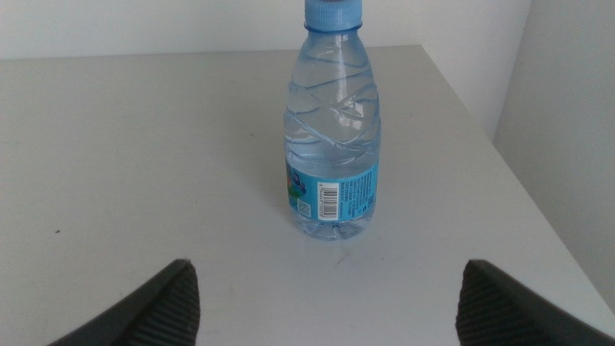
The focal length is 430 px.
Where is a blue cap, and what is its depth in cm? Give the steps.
Location: (321, 20)
Edges: (305, 15), (360, 15)
Span in pixels = 360 - 305 = 55 px
Actual span ≈ 3.0 cm
Depth = focal length · actual span / span in pixels = 430 · 3.0 / 55 = 23.5 cm
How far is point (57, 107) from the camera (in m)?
0.484
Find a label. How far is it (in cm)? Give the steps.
Location: (328, 200)
Edges: (288, 192), (374, 192)
Span in pixels = 374 - 288 = 86 px
Actual span ≈ 6.1 cm
Depth = focal length · actual span / span in pixels = 430 · 6.1 / 86 = 30.5 cm
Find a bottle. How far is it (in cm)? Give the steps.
Location: (332, 115)
Edges: (284, 120), (379, 120)
Span in pixels = 379 - 284 = 95 px
Actual span ≈ 6.0 cm
Depth = focal length · actual span / span in pixels = 430 · 6.0 / 95 = 27.2 cm
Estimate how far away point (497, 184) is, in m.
0.380
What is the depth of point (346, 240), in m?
0.324
